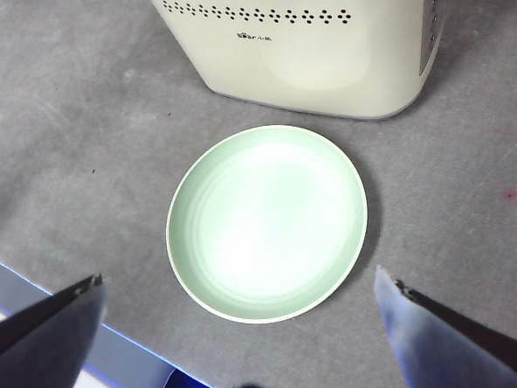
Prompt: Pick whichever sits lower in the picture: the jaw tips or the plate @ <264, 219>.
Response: The jaw tips.

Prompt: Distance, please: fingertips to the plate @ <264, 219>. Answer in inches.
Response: 10.4 in.

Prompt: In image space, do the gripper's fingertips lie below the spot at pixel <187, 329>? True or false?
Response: False.

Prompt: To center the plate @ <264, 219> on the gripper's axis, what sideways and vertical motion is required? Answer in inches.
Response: Right: 0.8 in, down: 3.2 in.

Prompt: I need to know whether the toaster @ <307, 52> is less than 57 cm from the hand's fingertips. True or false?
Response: True.

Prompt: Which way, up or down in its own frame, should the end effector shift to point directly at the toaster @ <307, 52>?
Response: Up.

